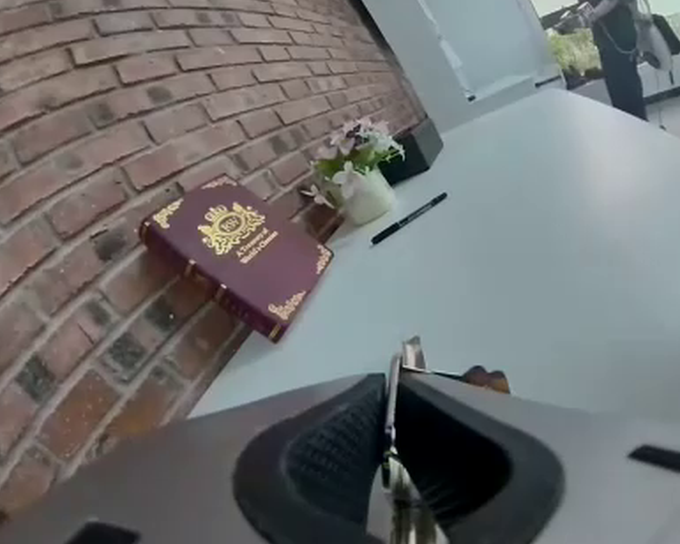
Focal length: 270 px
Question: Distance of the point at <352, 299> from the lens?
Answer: 31.8cm

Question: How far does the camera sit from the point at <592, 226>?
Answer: 16.4cm

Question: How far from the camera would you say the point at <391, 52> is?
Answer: 129.0cm

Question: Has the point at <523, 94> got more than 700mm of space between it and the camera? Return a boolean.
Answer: true

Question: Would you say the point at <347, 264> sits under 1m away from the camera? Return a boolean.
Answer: true

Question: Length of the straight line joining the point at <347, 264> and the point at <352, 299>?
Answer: 10.1cm

